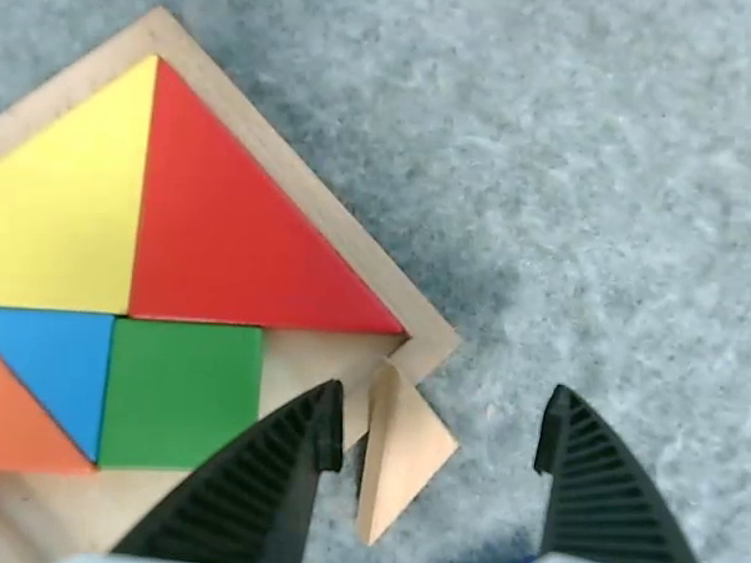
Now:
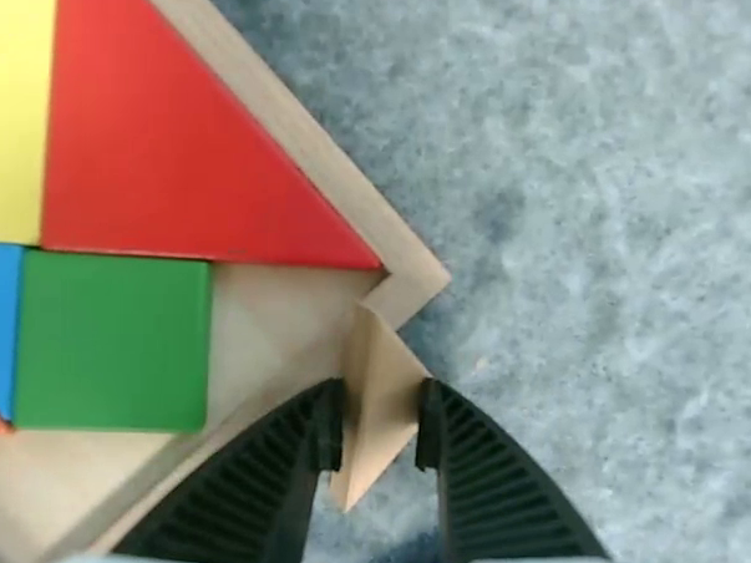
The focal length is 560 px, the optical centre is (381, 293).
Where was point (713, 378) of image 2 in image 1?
[685, 426]
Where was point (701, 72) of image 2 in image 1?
[660, 172]
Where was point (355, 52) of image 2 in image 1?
[380, 159]
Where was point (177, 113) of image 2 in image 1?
[241, 209]
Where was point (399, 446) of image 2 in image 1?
[419, 485]
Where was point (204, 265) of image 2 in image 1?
[258, 330]
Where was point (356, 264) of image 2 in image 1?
[382, 329]
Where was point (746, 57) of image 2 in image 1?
[695, 160]
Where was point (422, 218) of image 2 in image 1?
[436, 291]
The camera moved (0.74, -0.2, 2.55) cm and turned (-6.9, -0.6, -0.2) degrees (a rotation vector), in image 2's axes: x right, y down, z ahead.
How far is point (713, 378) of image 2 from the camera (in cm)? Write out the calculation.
Same point in image 1: (685, 426)
Lens distortion: small
Corrected for the turn = (685, 426) rotated by (6.9, 0.6, 0.2) degrees = (686, 358)
Shift in x = 686 - 713 = -27 px
Pixels from centre = 686 - 381 = 305 px
Depth = (focal length * move right - pixels from centre * move ahead) / shift = (560 * 0.74 - 305 * 2.55) / (-27) = (414.4 - 777.75) / (-27) = -363.35 / (-27) = 13.5 cm
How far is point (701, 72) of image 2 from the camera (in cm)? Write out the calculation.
Same point in image 1: (660, 172)
Lens distortion: small
Corrected for the turn = (660, 172) rotated by (6.9, 0.6, 0.2) degrees = (678, 99)
Shift in y = 99 - 72 = 27 px
Pixels from centre = 99 - 293 = -194 px
Depth = (focal length * move down - pixels from centre * move ahead) / shift = (560 * (-0.2) - (-194) * 2.55) / 27 = (-112 - (-494.7)) / 27 = 382.7 / 27 = 14.2 cm
